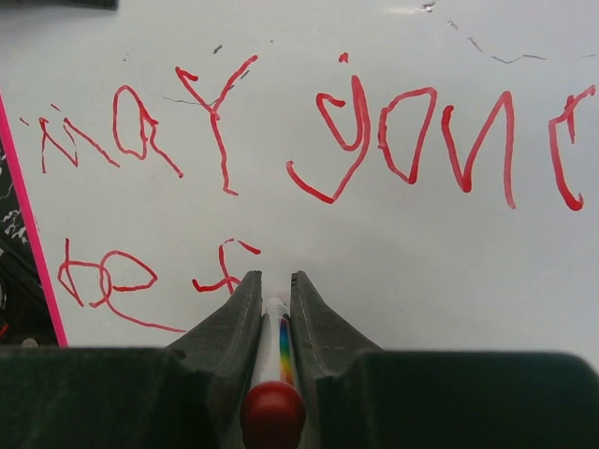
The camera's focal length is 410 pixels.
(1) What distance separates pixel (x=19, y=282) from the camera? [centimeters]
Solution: 38.7 cm
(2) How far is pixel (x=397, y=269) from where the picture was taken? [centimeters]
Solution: 17.2 cm
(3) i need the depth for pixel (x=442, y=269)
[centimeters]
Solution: 16.8 cm
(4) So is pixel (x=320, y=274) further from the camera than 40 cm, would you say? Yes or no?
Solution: no
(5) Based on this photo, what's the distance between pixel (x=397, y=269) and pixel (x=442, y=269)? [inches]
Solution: 0.7 in
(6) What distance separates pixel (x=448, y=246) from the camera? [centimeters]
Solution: 16.4 cm
